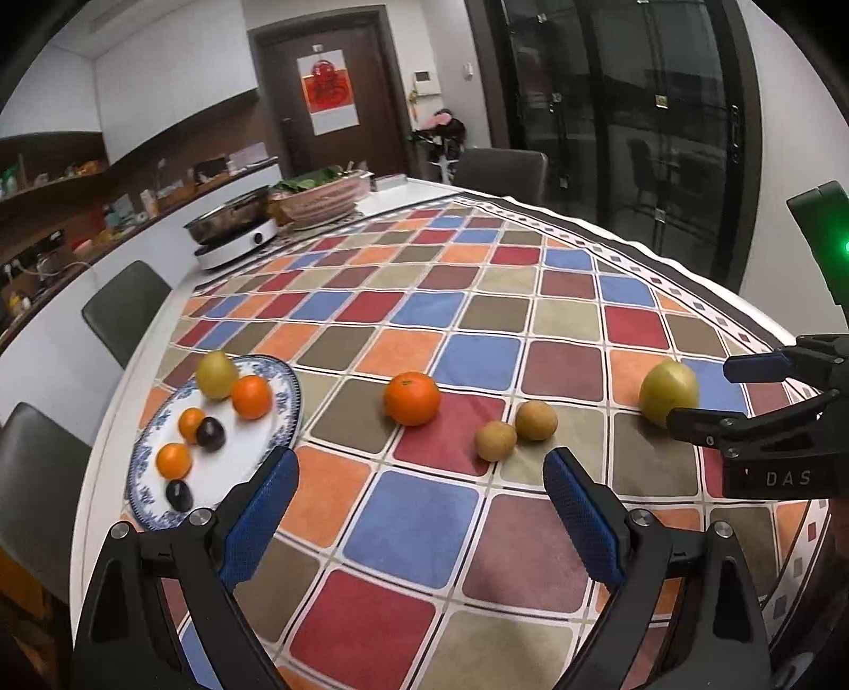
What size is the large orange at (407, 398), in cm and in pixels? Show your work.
Physical span ≈ 4.0 cm
Edges: (383, 398), (440, 398)
Span in pixels = 440 - 383 = 57 px
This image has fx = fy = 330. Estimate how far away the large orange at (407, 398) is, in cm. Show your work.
Depth = focal length × physical span / span in pixels = 330 × 4.0 / 57 = 23.2 cm
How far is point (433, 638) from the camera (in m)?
0.123
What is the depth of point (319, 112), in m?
1.731
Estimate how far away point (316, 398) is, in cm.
27.7
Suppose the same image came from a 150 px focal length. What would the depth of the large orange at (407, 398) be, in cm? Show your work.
Depth = focal length × physical span / span in pixels = 150 × 4.0 / 57 = 10.5 cm
